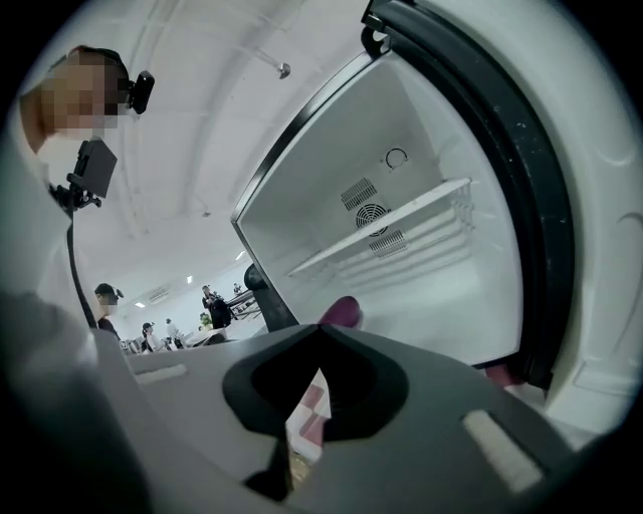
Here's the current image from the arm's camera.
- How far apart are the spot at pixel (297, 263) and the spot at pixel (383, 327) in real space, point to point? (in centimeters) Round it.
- 28 centimetres
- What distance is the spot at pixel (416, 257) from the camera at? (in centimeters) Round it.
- 34 centimetres
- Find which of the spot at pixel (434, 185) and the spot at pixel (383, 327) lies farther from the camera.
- The spot at pixel (383, 327)
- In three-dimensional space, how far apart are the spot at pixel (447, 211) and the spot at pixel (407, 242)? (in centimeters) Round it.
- 12 centimetres
